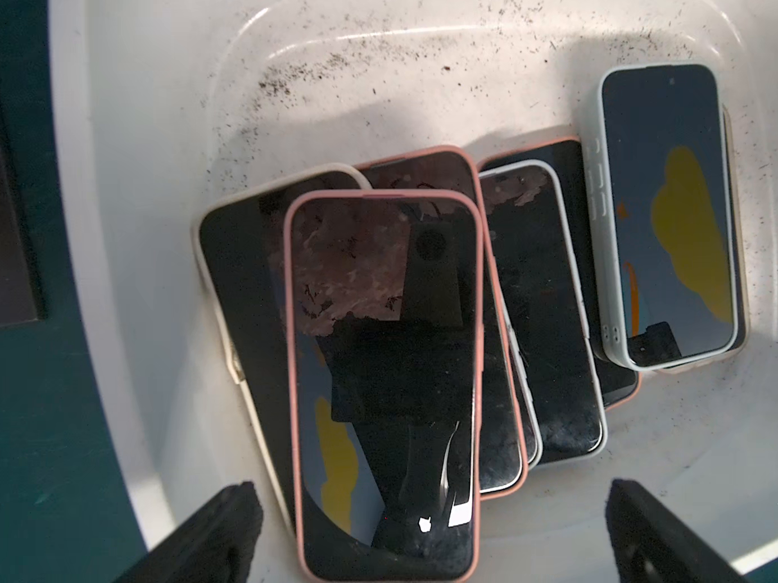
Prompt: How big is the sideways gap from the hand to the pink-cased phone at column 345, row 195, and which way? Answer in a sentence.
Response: Laterally, the pink-cased phone at column 345, row 195 lies away from the gripper tips by 3.4cm to the left.

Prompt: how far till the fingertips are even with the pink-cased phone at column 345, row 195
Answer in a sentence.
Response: The remaining forward travel before the fingers are even with the pink-cased phone at column 345, row 195 is 8.1cm.

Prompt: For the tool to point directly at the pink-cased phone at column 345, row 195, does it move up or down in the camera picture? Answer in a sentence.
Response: To face the pink-cased phone at column 345, row 195 head-on, the arm should shift in its camera frame up.

